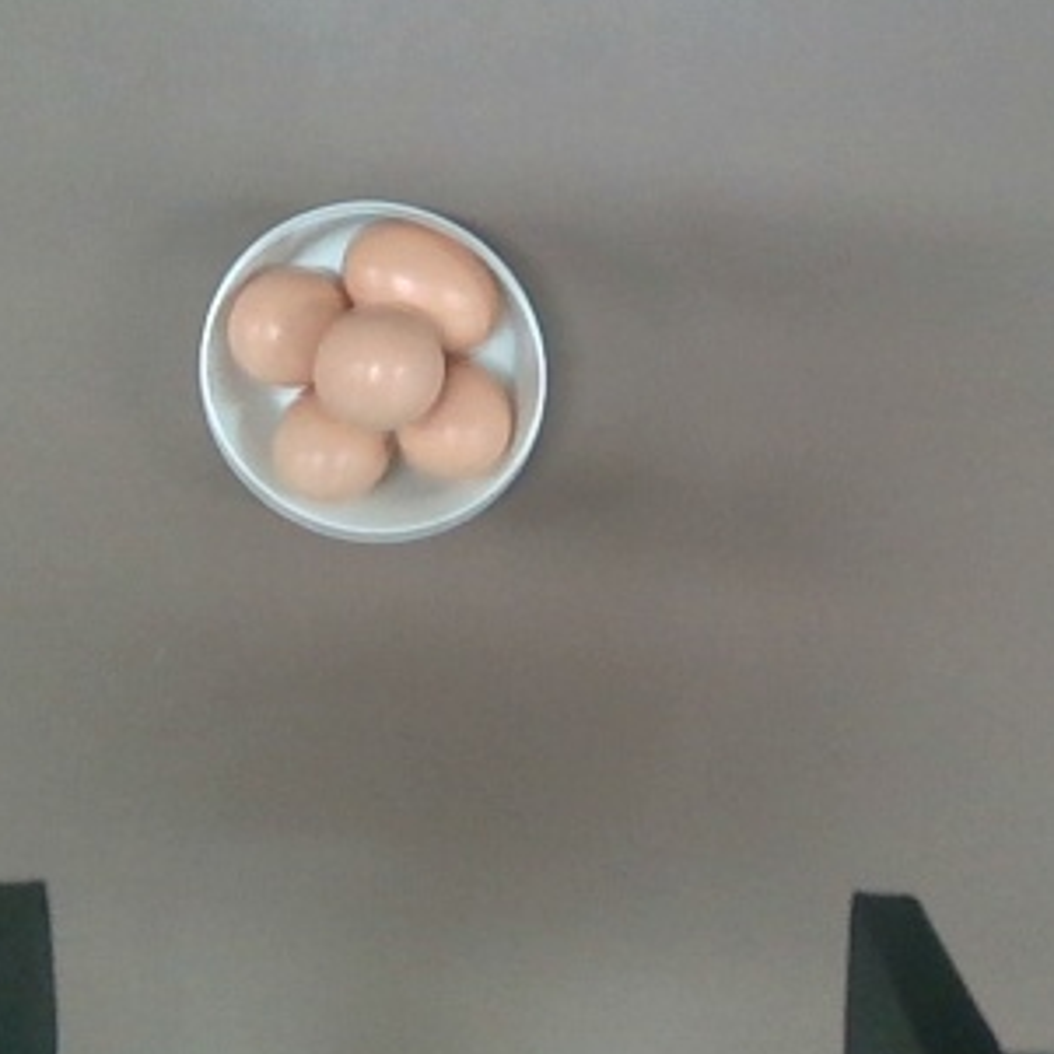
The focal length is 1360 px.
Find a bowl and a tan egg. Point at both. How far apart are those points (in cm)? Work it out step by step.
Bowl: pixel (414, 509), depth ≈ 48.4 cm
Tan egg: pixel (397, 264), depth ≈ 46.2 cm
Offset in the image plane ≈ 8.5 cm
Depth offset = 48.4 − 46.2 = 2.2 cm
Distance = √(offset in the image plane² + depth offset²) = √(8.5² + 2.2²) = 8.8 cm
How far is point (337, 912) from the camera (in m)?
0.58
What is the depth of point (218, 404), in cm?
47.5
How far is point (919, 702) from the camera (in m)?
0.55
